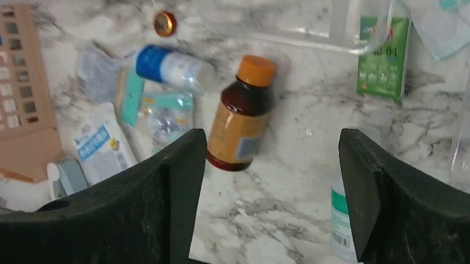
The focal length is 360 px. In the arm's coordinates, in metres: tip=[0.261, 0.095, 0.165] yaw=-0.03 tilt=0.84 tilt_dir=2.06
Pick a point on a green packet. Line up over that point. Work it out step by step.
Green packet: pixel (381, 67)
Where the gripper would land: (362, 86)
Error right in the picture ≈ 0.014 m
Error up in the picture ≈ 0.014 m
Picture right, in the arm's axes = (cos(yaw), sin(yaw)) = (cos(-0.03), sin(-0.03)) = (1.000, -0.030)
Picture up, in the arm's axes = (-sin(yaw), cos(yaw)) = (0.030, 1.000)
Move = error right × picture right + error up × picture up = 0.014 × (1.000, -0.030) + 0.014 × (0.030, 1.000) = (0.014, 0.014) m
Goal = tip + move = (0.261, 0.095) + (0.014, 0.014) = (0.275, 0.109) m
Distance to move = √(0.014² + 0.014²) = 0.01980 m
Lined up already (within 0.02 m)? 0.01980 < 0.02, so yes
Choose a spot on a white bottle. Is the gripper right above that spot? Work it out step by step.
White bottle: pixel (158, 64)
Where the gripper would land: (362, 86)
Error right in the picture ≈ -0.192 m
Error up in the picture ≈ 0.008 m
Picture right, in the arm's axes = (cos(yaw), sin(yaw)) = (cos(-0.03), sin(-0.03)) = (1.000, -0.030)
Picture up, in the arm's axes = (-sin(yaw), cos(yaw)) = (0.030, 1.000)
Move = error right × picture right + error up × picture up = -0.192 × (1.000, -0.030) + 0.008 × (0.030, 1.000) = (-0.192, 0.014) m
Goal = tip + move = (0.261, 0.095) + (-0.192, 0.014) = (0.069, 0.109) m
Distance to move = √((-0.192)² + 0.014²) = 0.193 m
Lined up (within 0.02 m)? 0.193 ≥ 0.02, so no
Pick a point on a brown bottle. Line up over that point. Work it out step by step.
Brown bottle: pixel (245, 105)
Where the gripper would land: (362, 86)
Error right in the picture ≈ -0.091 m
Error up in the picture ≈ -0.021 m
Picture right, in the arm's axes = (cos(yaw), sin(yaw)) = (cos(-0.03), sin(-0.03)) = (1.000, -0.030)
Picture up, in the arm's axes = (-sin(yaw), cos(yaw)) = (0.030, 1.000)
Move = error right × picture right + error up × picture up = -0.091 × (1.000, -0.030) + (-0.021) × (0.030, 1.000) = (-0.092, -0.018) m
Goal = tip + move = (0.261, 0.095) + (-0.092, -0.018) = (0.169, 0.077) m
Distance to move = √((-0.092)² + (-0.018)²) = 0.094 m
Lined up already (within 0.02 m)? 0.094 ≥ 0.02, so no
